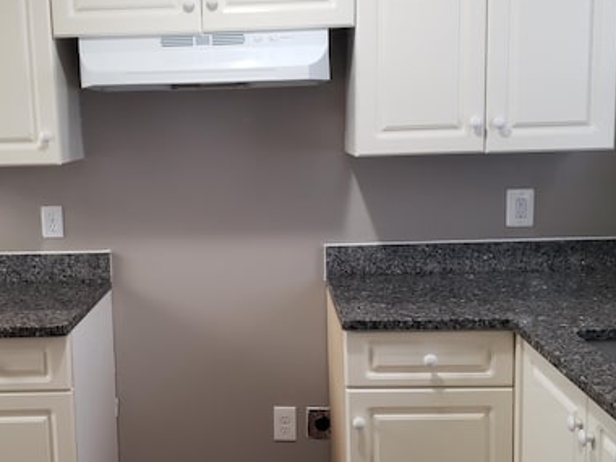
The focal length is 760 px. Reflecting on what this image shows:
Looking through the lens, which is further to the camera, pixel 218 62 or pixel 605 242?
pixel 605 242

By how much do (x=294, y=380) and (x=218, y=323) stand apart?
33cm

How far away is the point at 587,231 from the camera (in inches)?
103

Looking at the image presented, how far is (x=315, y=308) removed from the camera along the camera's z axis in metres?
2.60

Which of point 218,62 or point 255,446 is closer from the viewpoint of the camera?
point 218,62

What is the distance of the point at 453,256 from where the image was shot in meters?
2.58

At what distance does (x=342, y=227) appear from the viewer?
8.43ft

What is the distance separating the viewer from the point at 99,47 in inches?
83.3

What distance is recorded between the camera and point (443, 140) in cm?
221

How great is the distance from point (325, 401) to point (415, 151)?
3.18 feet

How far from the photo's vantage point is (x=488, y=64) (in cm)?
218

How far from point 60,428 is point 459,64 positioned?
1494 mm

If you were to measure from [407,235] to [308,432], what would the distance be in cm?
77

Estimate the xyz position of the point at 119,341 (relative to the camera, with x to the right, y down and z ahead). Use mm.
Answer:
(-655, 383, 2577)

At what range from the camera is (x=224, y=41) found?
7.00ft

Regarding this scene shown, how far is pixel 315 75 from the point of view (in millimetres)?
2133

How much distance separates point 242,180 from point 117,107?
1.58ft

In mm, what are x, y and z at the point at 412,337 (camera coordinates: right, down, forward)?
(270, 280, 2018)

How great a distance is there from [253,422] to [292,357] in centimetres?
27

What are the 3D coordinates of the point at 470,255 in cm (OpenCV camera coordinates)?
(54, 8, 258)

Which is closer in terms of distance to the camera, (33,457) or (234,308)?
(33,457)
